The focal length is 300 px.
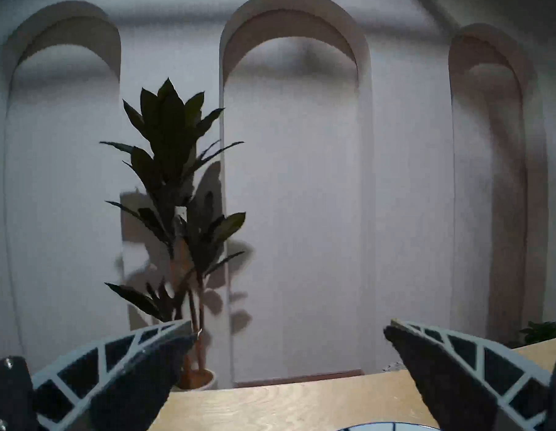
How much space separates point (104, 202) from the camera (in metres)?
1.587

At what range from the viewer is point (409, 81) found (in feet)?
5.180

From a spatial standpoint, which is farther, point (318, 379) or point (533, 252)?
point (533, 252)

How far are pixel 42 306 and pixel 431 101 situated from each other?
97.97 inches

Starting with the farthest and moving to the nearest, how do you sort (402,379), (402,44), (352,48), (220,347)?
(352,48) → (402,44) → (220,347) → (402,379)

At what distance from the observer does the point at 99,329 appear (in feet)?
5.208

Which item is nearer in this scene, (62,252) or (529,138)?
(62,252)

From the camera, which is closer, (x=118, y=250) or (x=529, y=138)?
(x=118, y=250)

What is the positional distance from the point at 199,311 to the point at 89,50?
5.136 feet

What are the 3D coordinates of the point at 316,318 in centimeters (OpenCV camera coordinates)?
(22.4, 60.6, 171.8)

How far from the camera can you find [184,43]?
1.453 m

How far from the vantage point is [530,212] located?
1.818 meters

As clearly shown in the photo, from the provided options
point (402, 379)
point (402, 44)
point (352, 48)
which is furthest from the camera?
point (352, 48)

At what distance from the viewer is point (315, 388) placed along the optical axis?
0.392m

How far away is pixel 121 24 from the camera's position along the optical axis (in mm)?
1419

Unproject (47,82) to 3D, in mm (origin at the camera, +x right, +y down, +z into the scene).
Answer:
(-1318, -770, 1552)

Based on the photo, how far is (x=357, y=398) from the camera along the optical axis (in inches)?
14.27

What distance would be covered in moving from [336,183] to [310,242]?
0.375 meters

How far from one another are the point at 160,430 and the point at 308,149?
1.571 metres

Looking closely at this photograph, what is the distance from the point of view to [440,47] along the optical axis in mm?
1604

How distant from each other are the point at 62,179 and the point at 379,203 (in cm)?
172.2

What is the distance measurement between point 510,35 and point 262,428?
2.533 meters

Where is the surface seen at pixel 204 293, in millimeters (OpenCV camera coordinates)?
(-373, 386, 1476)
